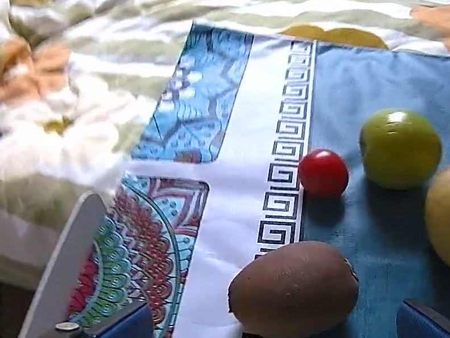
Moving the green apple @ 399,149 over to the brown kiwi @ 294,289 requires a horizontal shift in the frame to the left.
Toward the brown kiwi @ 294,289, the green apple @ 399,149 must move in the image in this vertical direction: down.
